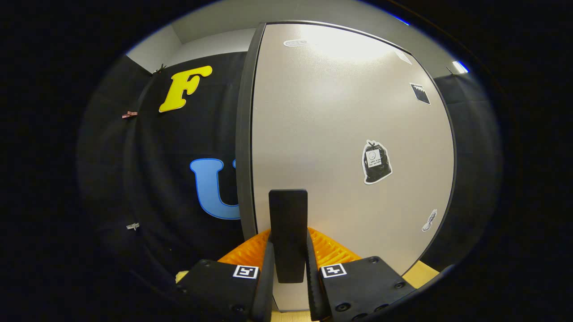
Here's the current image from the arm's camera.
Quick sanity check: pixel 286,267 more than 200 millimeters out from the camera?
nope
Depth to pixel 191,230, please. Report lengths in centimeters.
49.5 centimeters
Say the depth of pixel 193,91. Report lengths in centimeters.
50.4 centimeters
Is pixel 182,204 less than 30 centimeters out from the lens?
nope
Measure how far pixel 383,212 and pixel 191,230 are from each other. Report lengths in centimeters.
71.6 centimeters
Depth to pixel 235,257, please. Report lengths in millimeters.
78 millimeters
